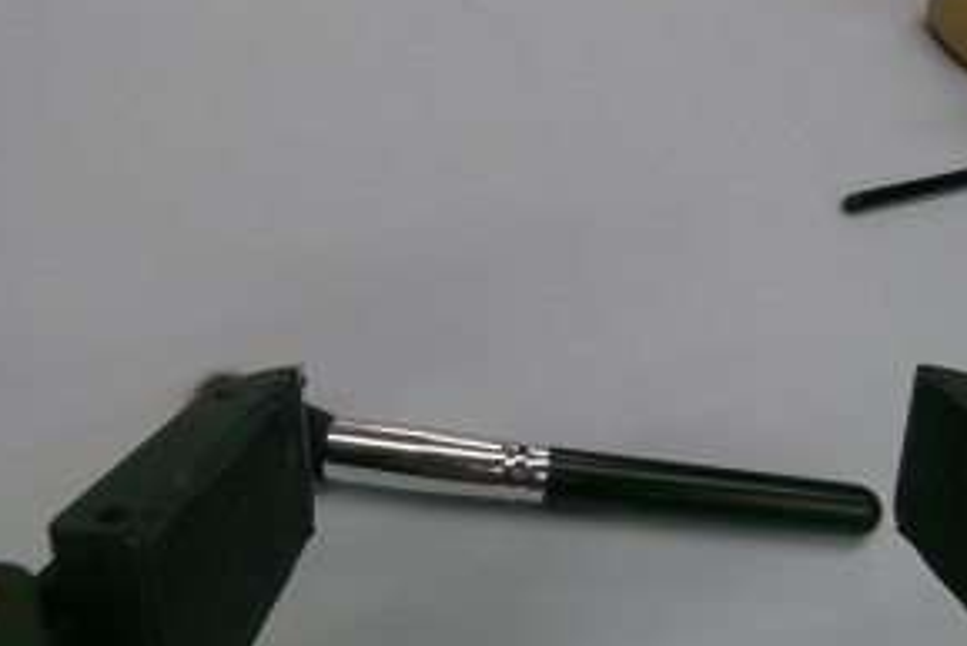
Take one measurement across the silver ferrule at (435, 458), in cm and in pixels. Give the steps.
Real size ≈ 4.6 cm
Opposite edges: (330, 447), (546, 471)
Apparent size = √((546 - 330)² + (471 - 447)²) = 217 px
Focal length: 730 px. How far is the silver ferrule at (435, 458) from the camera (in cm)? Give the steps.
Distance from the camera = focal length · real size / apparent size = 730 · 4.6 / 217 = 15.5 cm
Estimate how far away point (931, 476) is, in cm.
9.2
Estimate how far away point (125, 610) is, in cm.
6.2
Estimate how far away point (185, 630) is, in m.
0.067
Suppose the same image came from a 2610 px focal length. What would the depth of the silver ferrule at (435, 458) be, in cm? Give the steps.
Distance from the camera = focal length · real size / apparent size = 2610 · 4.6 / 217 = 55.3 cm
